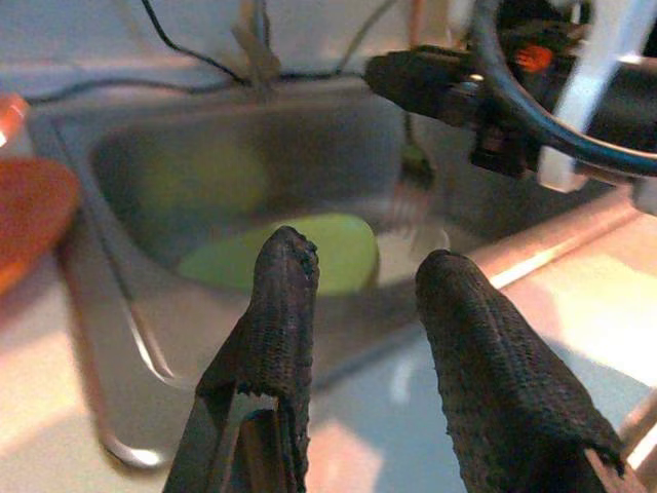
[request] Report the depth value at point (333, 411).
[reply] Maybe 5.8 in.
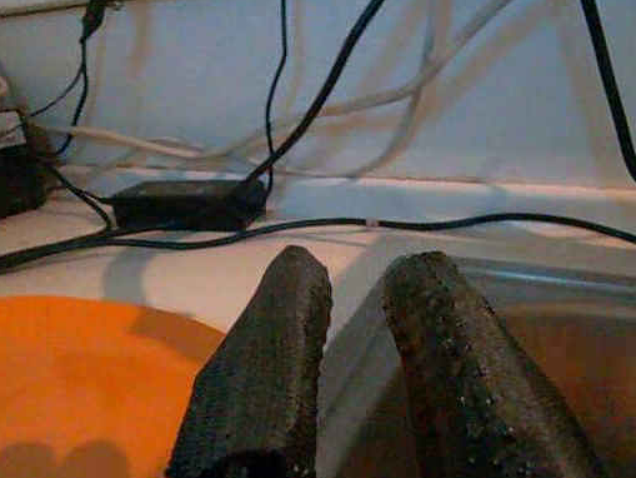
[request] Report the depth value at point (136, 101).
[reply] Maybe 18.5 in.
